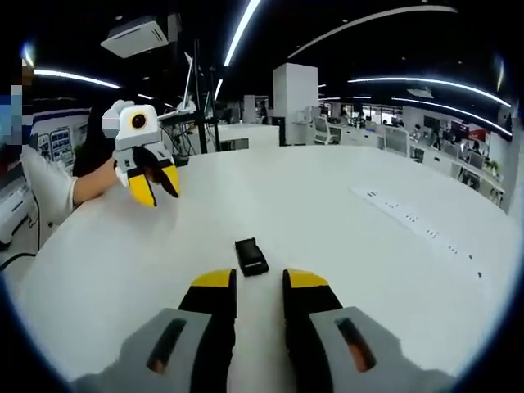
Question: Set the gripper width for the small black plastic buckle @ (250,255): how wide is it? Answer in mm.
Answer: 21 millimeters

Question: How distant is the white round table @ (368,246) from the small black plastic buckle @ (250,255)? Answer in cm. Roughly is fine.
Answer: 13 centimeters

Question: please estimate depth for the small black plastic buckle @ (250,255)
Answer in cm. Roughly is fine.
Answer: 14 centimeters

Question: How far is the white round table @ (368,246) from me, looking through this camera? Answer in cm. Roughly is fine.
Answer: 16 centimeters

